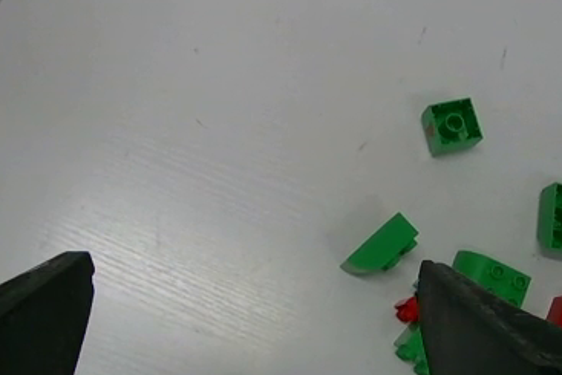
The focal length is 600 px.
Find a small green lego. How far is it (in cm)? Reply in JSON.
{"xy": [509, 283], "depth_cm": 39.4}
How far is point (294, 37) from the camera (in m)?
0.447
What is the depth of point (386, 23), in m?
0.454
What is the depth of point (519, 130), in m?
0.439
